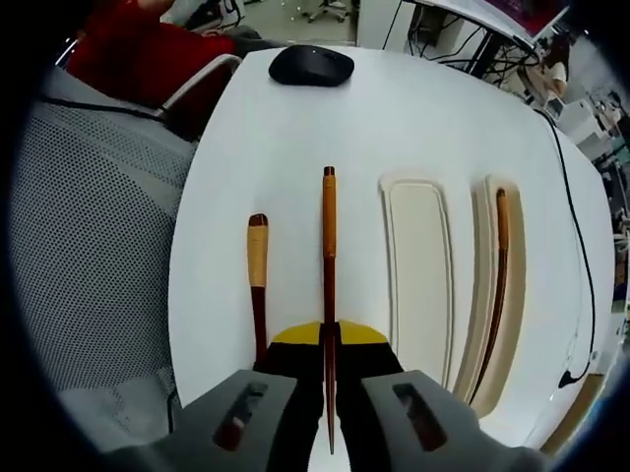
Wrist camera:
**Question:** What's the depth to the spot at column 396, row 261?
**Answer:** 150mm

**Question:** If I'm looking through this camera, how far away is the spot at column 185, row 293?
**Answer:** 146mm

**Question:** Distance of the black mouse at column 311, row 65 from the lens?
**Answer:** 173mm

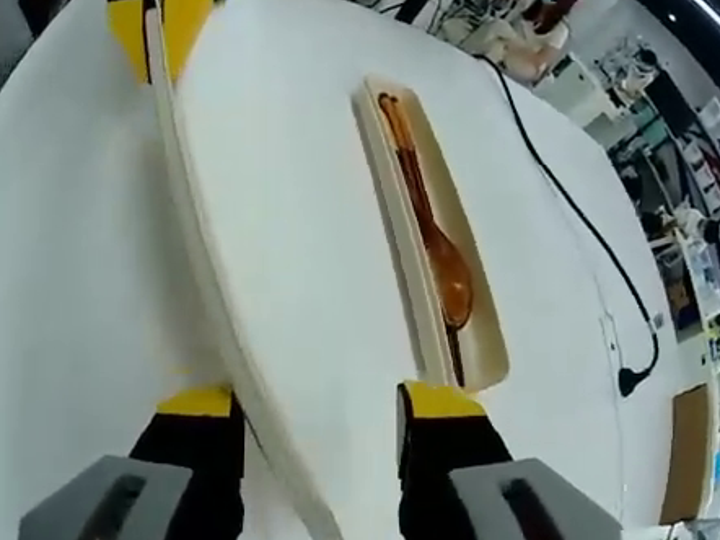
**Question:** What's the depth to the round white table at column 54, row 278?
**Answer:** 108mm

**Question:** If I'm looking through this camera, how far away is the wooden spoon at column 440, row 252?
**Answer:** 209mm

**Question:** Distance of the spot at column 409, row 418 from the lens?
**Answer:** 96mm

